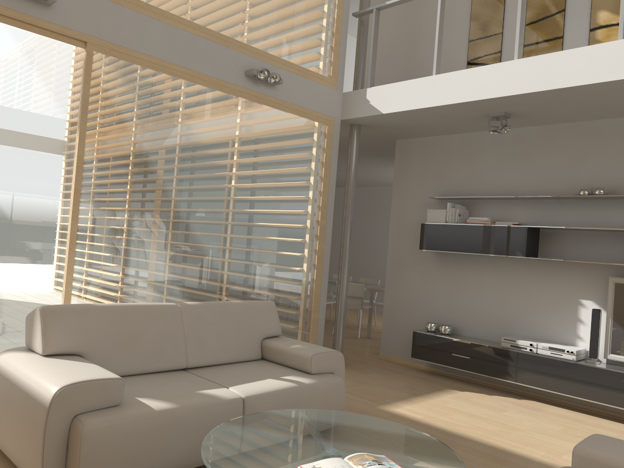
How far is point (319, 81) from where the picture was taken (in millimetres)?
5636

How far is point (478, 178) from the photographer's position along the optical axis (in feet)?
19.4

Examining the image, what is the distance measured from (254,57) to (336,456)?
376cm

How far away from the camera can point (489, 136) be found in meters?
5.85

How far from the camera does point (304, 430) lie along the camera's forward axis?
2.72m

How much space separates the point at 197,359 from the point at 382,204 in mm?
8413

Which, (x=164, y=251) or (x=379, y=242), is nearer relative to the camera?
(x=164, y=251)

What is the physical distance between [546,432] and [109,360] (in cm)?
327

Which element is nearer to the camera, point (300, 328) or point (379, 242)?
point (300, 328)

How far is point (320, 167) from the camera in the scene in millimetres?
5706

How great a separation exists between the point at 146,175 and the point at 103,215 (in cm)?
47

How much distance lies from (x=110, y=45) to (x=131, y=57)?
18cm

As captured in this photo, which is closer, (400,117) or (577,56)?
(577,56)

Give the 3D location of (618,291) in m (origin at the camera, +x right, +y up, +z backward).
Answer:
(2.71, -0.51, -4.78)

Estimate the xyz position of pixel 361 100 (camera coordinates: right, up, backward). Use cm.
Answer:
(52, 141, -572)

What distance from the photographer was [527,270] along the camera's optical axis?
545 centimetres

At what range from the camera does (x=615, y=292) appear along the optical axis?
4799 millimetres

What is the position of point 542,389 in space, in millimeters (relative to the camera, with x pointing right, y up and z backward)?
(2118, -1428, -4976)

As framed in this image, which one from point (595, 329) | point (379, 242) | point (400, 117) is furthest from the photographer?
point (379, 242)

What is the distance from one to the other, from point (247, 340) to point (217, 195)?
146 centimetres

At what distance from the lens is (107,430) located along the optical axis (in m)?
2.53

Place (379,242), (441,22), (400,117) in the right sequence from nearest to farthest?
(441,22) < (400,117) < (379,242)

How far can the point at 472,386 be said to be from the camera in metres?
5.56
